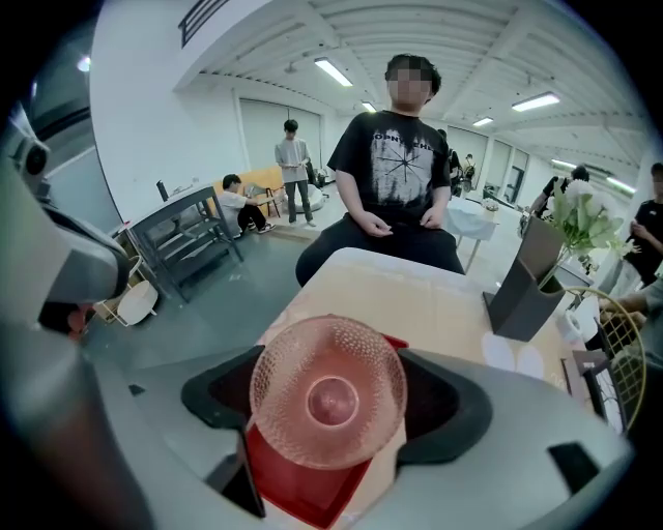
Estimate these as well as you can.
Q: Guess how far the surface at x=209, y=272 is from the lens. No need to be exact.
A: roughly 1348 millimetres
Q: How far is the surface at x=281, y=291 from where the picture was taken? No need to be exact.
A: roughly 1169 millimetres
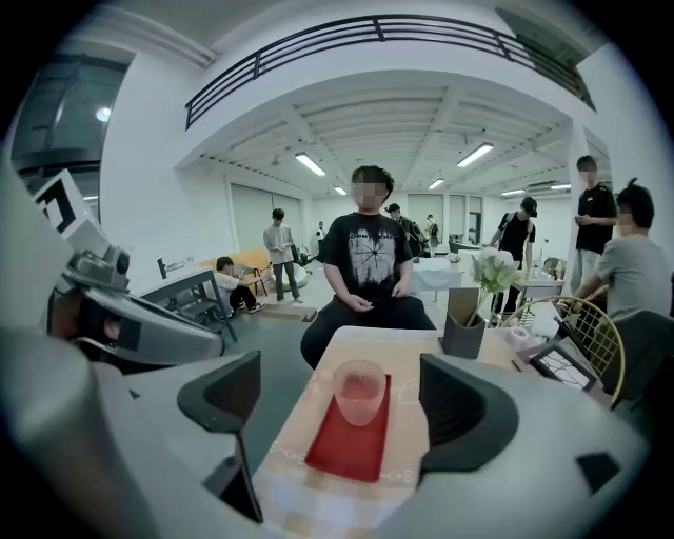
Q: Guess how far the surface at x=286, y=164 is from the lens. No need to be exact.
A: roughly 2849 millimetres
Q: How far is the surface at x=214, y=178 from where the picture was taken? No need to be exact.
A: roughly 2152 millimetres
